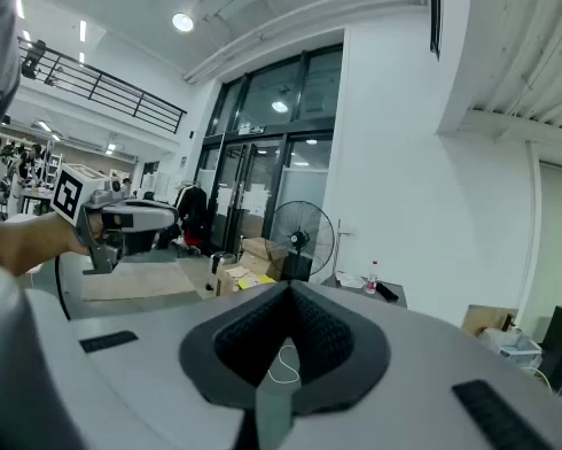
Is there a standing fan in view?
Yes
